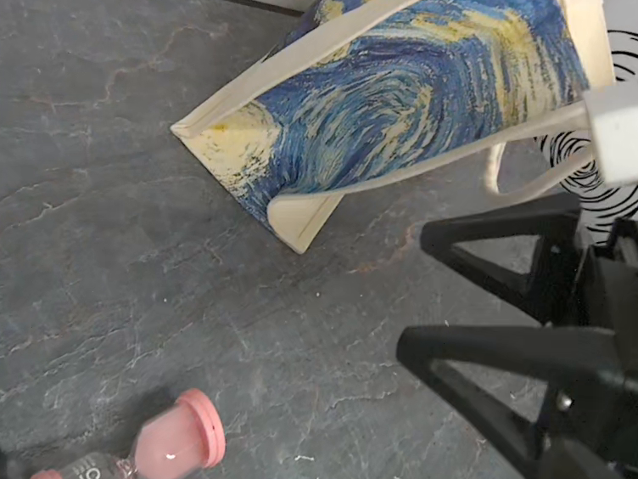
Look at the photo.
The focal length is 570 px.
**Report the depth value at the spot at (x=481, y=228).
1) 308 mm
2) 635 mm**
1

**depth from camera for the canvas bag located at (x=417, y=64)
1) 409 mm
2) 187 mm
3) 86 mm**
1

**camera to the spot at (x=217, y=176) distance pls
1) 497 mm
2) 240 mm**
1

**In this image, which is closer: the spot at (x=277, y=225) or the spot at (x=601, y=127)?
1) the spot at (x=601, y=127)
2) the spot at (x=277, y=225)**
1

**i need the depth for the spot at (x=103, y=398)
1) 83 mm
2) 781 mm
3) 175 mm
4) 370 mm**
4

**Any idea how far the spot at (x=481, y=228) is from the spot at (x=348, y=420)?
1) 345 mm
2) 214 mm
3) 133 mm
4) 556 mm**
2

**Where along the depth axis is the spot at (x=348, y=420), counting from the camera?
1) 464 mm
2) 318 mm**
1

**How far apart are the spot at (x=601, y=127) and the canvas bag located at (x=417, y=64) in real space, point to point?
1) 133 mm
2) 51 mm
3) 82 mm
4) 216 mm**
4

